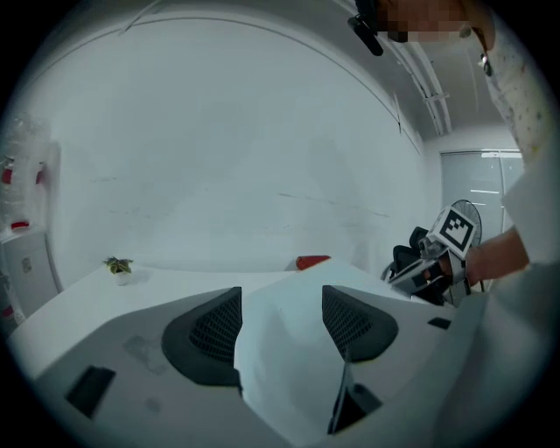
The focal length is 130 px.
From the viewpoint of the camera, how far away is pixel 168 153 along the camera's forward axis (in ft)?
1.112

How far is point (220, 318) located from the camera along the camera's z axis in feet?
0.208

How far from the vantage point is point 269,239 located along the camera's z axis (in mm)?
533

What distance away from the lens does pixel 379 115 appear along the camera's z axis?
2.572 feet

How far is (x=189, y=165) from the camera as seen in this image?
1.238 ft

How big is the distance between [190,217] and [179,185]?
0.375 feet

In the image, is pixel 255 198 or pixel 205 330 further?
pixel 255 198

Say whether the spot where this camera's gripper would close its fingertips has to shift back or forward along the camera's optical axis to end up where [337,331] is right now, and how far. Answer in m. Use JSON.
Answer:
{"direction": "back", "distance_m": 0.045}

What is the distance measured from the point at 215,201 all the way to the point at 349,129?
0.828 meters

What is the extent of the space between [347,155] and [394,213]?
760mm

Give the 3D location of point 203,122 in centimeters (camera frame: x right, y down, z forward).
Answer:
(-28.5, -36.6, 36.8)

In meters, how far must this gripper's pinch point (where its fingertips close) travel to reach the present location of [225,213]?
0.411

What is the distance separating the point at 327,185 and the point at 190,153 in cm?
59.9

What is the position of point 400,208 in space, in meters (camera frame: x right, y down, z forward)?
(1.145, -0.136, 1.024)

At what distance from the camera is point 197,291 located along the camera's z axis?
1.018 feet

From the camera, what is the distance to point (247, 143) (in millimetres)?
445

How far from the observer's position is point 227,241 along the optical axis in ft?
1.520

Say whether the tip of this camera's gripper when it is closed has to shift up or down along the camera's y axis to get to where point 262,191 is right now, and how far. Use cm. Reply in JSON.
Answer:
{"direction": "up", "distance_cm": 17.5}

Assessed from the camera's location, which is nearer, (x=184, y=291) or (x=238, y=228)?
(x=184, y=291)

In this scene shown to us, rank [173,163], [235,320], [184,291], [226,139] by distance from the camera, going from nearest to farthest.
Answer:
[235,320] → [184,291] → [173,163] → [226,139]

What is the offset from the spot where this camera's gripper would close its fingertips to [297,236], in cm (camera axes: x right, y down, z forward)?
(6.3, 0.9, 47.5)

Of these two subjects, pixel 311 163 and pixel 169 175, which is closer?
pixel 169 175

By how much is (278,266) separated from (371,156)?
3.042 ft

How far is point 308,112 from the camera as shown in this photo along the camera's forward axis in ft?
1.725

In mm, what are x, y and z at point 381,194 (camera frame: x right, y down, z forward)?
(749, -211, 842)

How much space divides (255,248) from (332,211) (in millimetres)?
420

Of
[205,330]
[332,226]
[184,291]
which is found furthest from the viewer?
[332,226]
